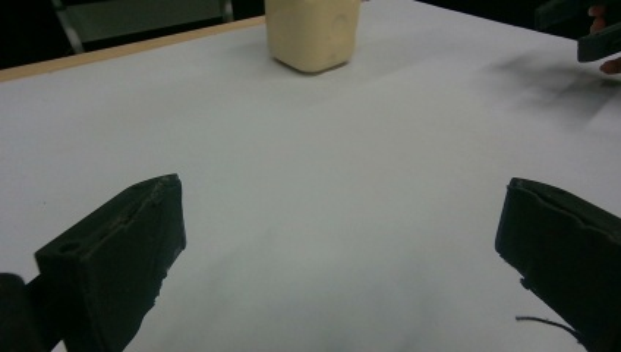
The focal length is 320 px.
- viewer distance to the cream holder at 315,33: 12.6 inches
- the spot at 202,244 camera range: 7.3 inches
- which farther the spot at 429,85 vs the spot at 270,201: the spot at 429,85
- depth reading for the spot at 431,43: 17.4 inches
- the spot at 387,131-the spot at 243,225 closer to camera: the spot at 243,225
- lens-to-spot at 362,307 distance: 6.3 inches
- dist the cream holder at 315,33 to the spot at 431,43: 8.1 inches
